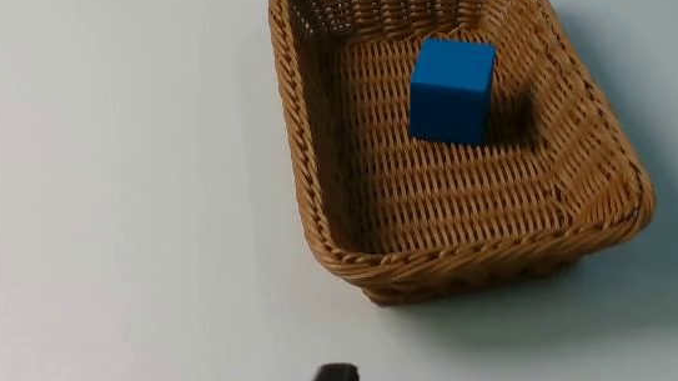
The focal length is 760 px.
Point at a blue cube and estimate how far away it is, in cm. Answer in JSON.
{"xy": [453, 88], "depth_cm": 50.0}
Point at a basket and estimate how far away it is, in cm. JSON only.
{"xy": [589, 133], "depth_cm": 48.2}
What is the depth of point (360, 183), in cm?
51.7
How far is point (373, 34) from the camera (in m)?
0.618
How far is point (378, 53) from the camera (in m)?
0.610
